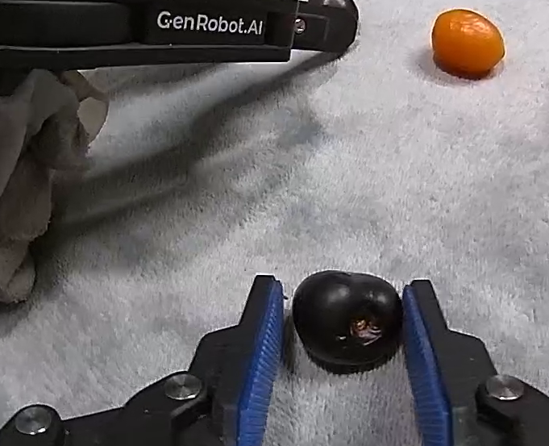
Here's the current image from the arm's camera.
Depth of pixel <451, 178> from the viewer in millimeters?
152
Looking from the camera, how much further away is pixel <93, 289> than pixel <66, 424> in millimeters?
78
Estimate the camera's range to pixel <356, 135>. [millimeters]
170
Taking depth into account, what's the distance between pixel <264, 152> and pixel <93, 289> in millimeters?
76
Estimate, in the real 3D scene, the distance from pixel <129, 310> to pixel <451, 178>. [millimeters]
110
